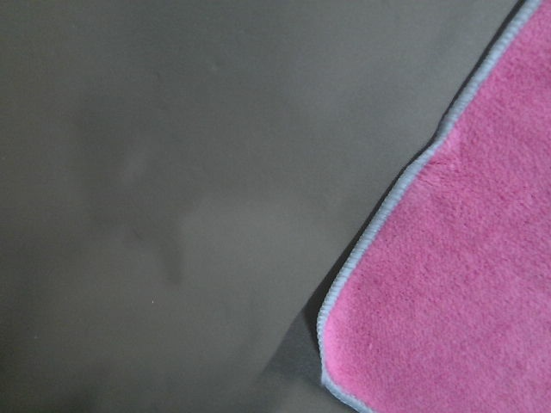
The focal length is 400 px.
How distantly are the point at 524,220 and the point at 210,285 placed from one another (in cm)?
16.4

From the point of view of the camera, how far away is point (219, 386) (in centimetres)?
21.7

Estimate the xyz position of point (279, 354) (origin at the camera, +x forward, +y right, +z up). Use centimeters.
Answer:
(21.5, 0.2, -7.8)

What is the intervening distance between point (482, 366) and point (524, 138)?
0.12 m

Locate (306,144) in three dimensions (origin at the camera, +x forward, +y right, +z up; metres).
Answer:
(0.202, 0.015, 0.033)

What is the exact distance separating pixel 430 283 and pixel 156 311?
0.14 metres

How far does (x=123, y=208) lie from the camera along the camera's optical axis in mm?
208

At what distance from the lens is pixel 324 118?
20.1 centimetres

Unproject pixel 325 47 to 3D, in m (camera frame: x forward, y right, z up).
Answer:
(0.197, 0.025, 0.079)

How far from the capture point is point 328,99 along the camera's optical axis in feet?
0.66

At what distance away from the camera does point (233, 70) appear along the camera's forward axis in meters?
0.20

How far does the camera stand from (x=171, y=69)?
20.0cm

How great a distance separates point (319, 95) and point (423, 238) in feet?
0.29

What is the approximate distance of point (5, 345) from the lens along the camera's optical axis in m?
0.22

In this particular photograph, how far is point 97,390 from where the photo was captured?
8.62 inches

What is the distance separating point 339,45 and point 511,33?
3.31 inches

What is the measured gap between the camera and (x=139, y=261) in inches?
8.29
